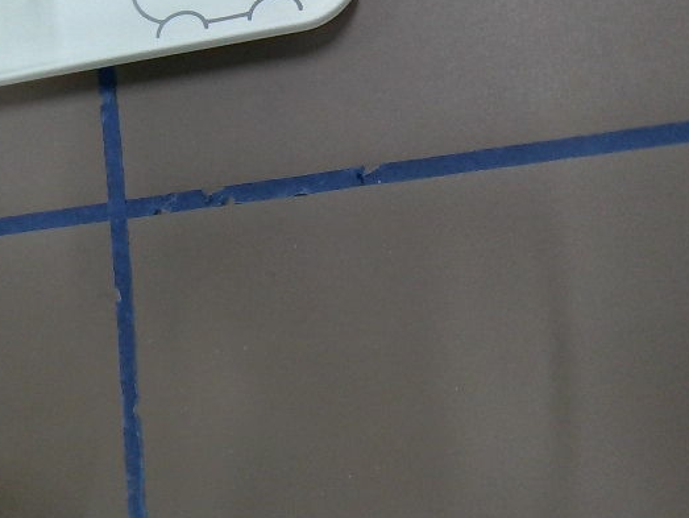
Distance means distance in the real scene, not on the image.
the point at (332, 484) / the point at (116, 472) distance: 11.3 centimetres.
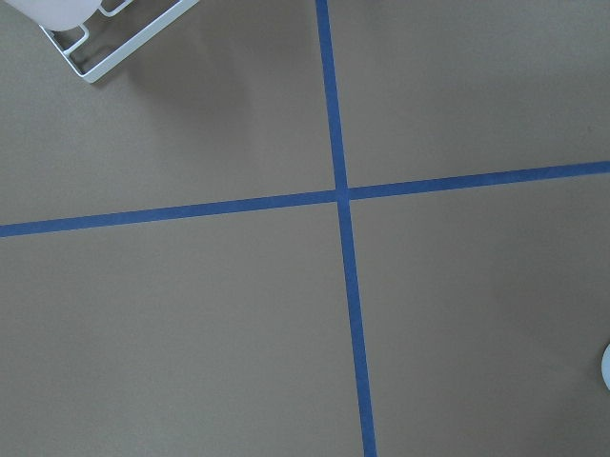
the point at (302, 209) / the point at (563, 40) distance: 25.8 centimetres.
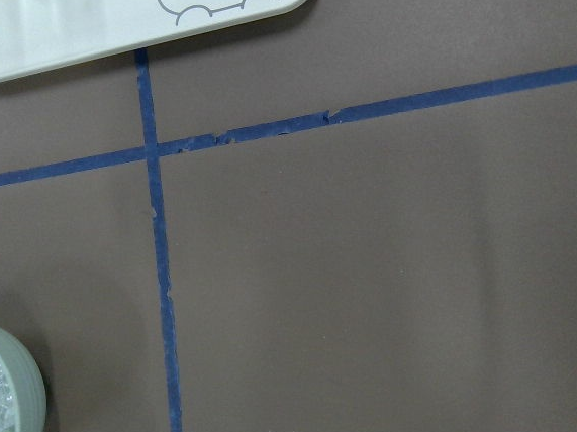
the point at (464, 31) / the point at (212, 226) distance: 21.0 centimetres.
